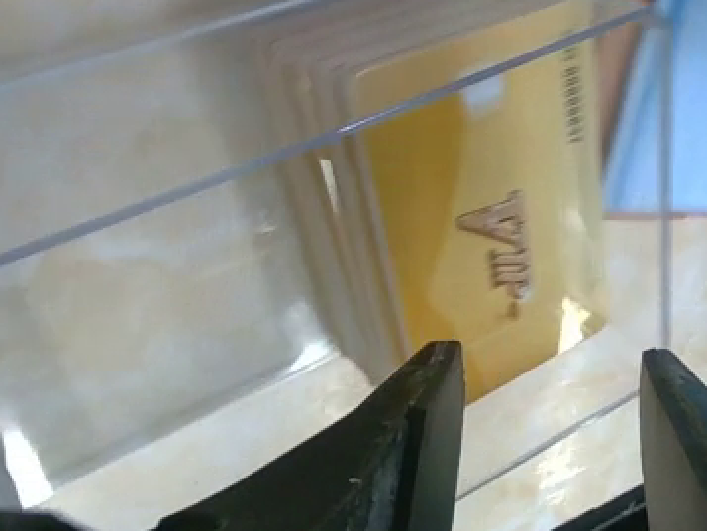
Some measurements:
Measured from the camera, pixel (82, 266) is 19.3 centimeters away.
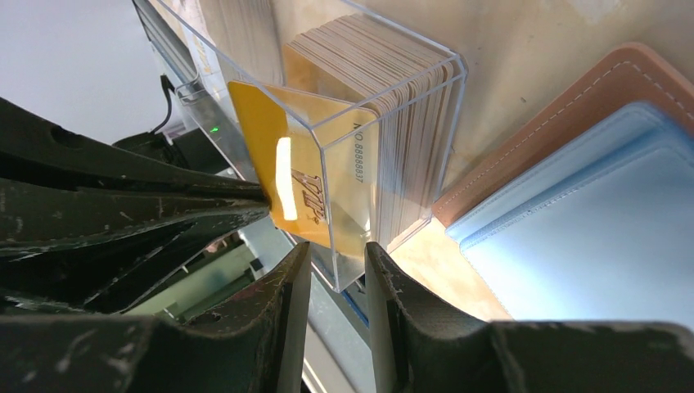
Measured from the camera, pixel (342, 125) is 10.4 centimeters away.
